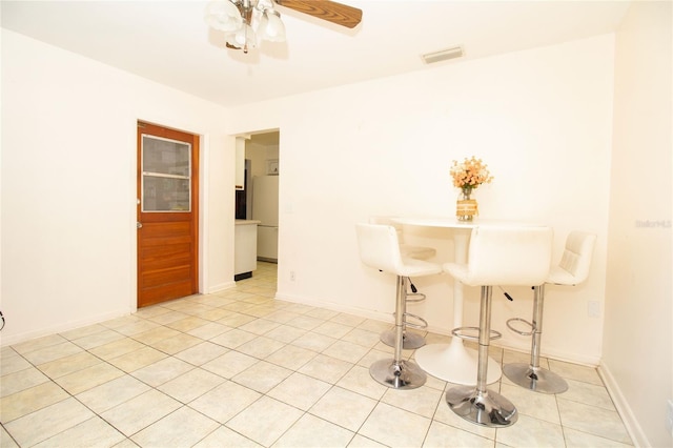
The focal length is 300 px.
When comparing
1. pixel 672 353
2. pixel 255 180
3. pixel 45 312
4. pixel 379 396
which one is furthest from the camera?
pixel 255 180

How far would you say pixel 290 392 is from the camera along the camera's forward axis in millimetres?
1898

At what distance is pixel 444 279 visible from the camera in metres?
2.85

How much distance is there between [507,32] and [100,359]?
392cm

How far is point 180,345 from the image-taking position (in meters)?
2.51

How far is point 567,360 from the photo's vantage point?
239 cm

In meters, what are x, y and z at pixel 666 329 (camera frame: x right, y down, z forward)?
(1.47, 0.47, 1.34)

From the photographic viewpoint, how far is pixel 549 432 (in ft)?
5.22

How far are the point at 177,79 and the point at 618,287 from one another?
4298mm

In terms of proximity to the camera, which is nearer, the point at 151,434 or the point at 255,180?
the point at 151,434

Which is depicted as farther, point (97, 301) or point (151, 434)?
point (97, 301)

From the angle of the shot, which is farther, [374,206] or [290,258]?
[290,258]

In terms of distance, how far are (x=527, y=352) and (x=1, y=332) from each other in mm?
4255

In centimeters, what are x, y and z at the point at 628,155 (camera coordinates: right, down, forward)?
(188, -44, 195)

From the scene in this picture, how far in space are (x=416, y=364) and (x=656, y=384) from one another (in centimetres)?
127

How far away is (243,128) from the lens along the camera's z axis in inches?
160

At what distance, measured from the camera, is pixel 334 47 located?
8.44 ft

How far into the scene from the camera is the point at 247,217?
653cm

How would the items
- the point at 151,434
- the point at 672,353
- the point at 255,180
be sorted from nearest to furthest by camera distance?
the point at 672,353
the point at 151,434
the point at 255,180

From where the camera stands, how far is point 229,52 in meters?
2.71

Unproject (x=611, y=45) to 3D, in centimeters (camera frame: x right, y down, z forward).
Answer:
(205, -133, 225)

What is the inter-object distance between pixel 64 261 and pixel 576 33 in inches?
182

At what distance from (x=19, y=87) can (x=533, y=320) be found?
171 inches
